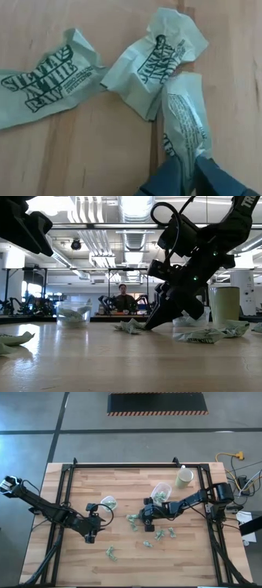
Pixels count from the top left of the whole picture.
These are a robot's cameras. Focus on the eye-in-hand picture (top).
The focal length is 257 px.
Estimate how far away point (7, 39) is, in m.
0.12
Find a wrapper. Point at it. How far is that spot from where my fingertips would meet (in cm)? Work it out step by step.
Where the fingertips would meet: pixel (192, 170), depth ≈ 10.9 cm
Wrapper: pixel (193, 154), depth ≈ 10.6 cm
Forward = object depth − fingertip depth = 10.6 − 10.9 = -0.3 cm
Right of the fingertips ≈ 0.0 cm
Down from the fingertips ≈ -0.7 cm
Straight-line distance = √(forward² + right² + down²) = √((-0.3)² + 0.0² + (-0.7)²) = 0.8 cm
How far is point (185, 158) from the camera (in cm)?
10.5
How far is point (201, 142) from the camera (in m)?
0.11
